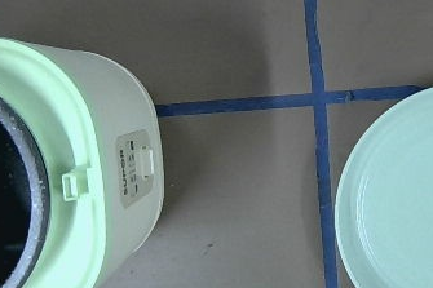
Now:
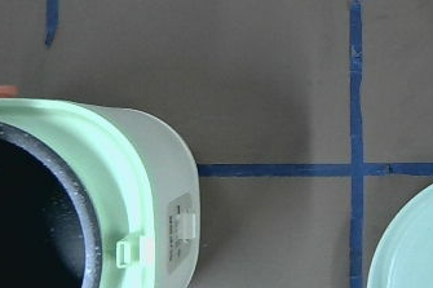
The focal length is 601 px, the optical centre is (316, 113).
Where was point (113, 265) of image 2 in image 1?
[61, 199]
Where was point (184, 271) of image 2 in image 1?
[146, 209]
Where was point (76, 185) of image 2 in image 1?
[14, 119]
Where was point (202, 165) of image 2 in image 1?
[162, 106]
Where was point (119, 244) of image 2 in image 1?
[64, 177]
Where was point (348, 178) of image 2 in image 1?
[310, 108]
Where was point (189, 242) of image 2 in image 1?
[148, 178]
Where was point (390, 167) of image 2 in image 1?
[352, 93]
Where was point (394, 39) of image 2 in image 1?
out of view
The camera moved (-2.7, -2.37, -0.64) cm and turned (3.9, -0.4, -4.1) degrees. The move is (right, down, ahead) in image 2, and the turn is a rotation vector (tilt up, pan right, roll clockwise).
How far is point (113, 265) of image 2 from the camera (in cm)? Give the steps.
Match in image 1: (61, 199)
Lens distortion: small
Corrected for the turn = (61, 199) rotated by (-3.9, 0.4, 4.1) degrees = (56, 222)
Disparity in x = 56 - 113 = -57 px
Pixels from centre = 56 - 316 = -260 px
Depth = (focal length · move right - pixels from centre · move ahead) / disparity = (601 · (-2.7) - (-260) · (-0.64)) / (-57) = (-1622.7 - 166.4) / (-57) = -1789.1 / (-57) = 31.4 cm
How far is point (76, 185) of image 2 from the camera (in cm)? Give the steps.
Match in image 1: (14, 119)
Lens distortion: small
Corrected for the turn = (14, 119) rotated by (-3.9, 0.4, 4.1) degrees = (18, 138)
Disparity in x = 18 - 76 = -58 px
Pixels from centre = 18 - 316 = -298 px
Depth = (focal length · move right - pixels from centre · move ahead) / disparity = (601 · (-2.7) - (-298) · (-0.64)) / (-58) = (-1622.7 - 190.72) / (-58) = -1813.42 / (-58) = 31.3 cm
